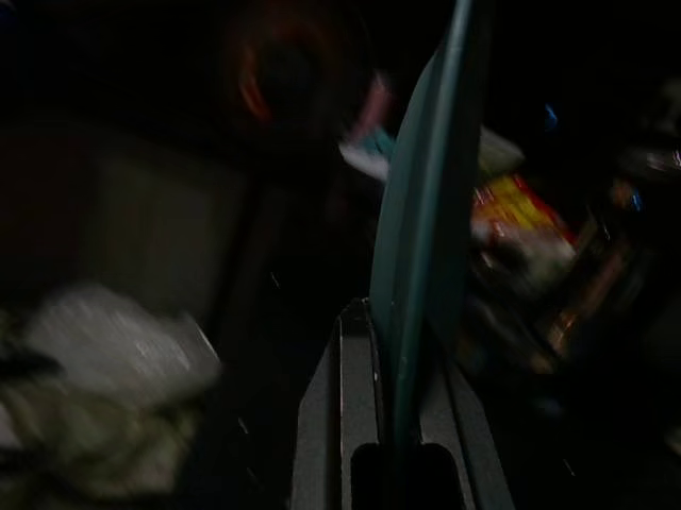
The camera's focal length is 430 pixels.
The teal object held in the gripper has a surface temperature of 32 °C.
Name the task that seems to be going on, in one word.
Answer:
Grasping
Range to the plate at (426, 213)? (in inches)
Answer:
3.0 in.
Given point (483, 420) and point (184, 167), return the one farther from the camera.
Answer:
Point (184, 167).
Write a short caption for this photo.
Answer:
A gripper holds a teal, plate-like object upright in a dark, cluttered space.
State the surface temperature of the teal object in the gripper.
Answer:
32 °C
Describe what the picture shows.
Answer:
In a dim, blurry scene, dark gripper jaws clasp a thin teal object seen nearly edge-on, with a crumpled pale plastic-like item on the left and a red and yellow package among clutter on the right.
